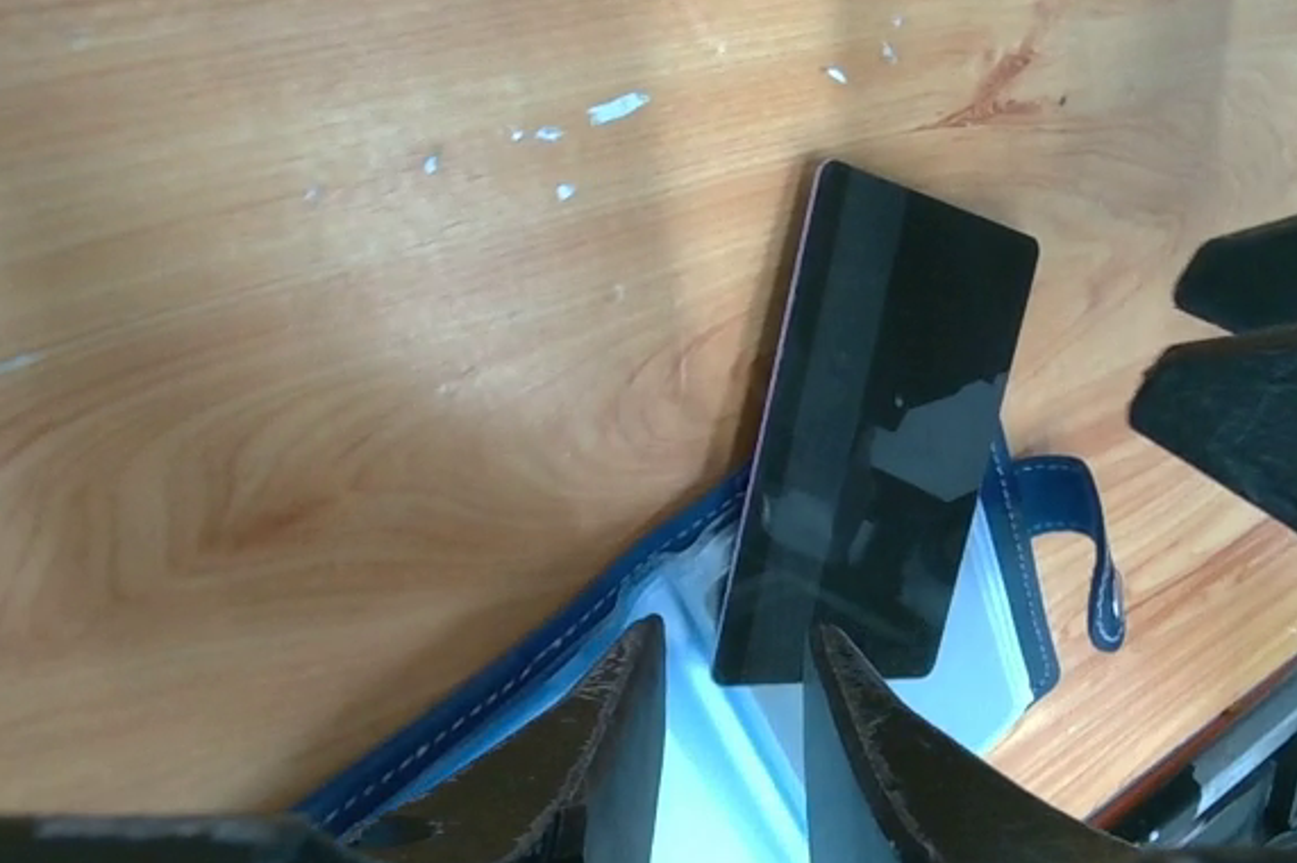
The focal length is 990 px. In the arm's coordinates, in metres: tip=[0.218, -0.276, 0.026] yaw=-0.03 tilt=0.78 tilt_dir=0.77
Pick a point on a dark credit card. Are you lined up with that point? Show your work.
Dark credit card: pixel (875, 453)
Spot straight below the gripper: (675, 605)
Error right in the image ≈ 0.036 m
Error up in the image ≈ 0.022 m
Image right, in the arm's axes = (cos(yaw), sin(yaw)) = (cos(-0.03), sin(-0.03)) = (1.000, -0.030)
Image up, in the arm's axes = (-sin(yaw), cos(yaw)) = (0.030, 1.000)
Move = error right · image right + error up · image up = 0.036 · (1.000, -0.030) + 0.022 · (0.030, 1.000) = (0.037, 0.021) m
Target = tip + move = (0.218, -0.276) + (0.037, 0.021) = (0.255, -0.255) m
Length of the move = √(0.037² + 0.021²) = 0.043 m
Lined up (within 0.02 m)? 0.043 ≥ 0.02, so no
